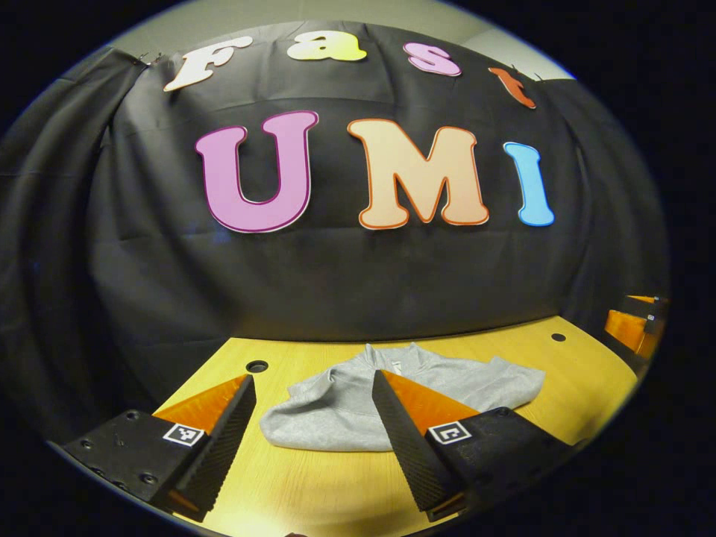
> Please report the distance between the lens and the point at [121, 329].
~43.1 cm
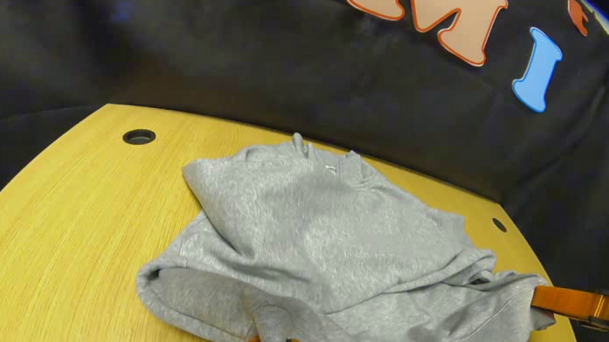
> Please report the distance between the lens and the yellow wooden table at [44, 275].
~15.1 cm
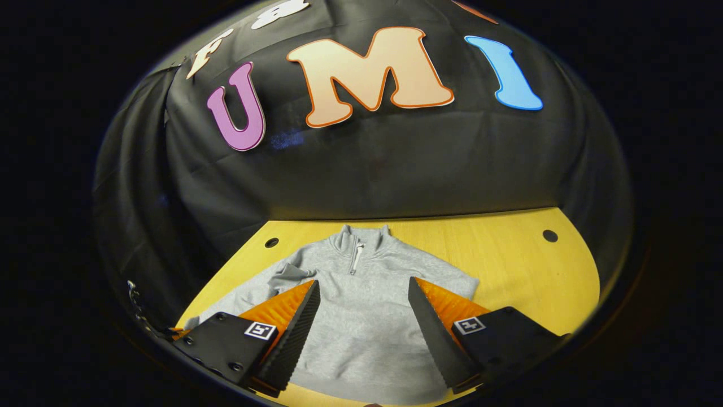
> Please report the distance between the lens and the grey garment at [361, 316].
~24.7 cm
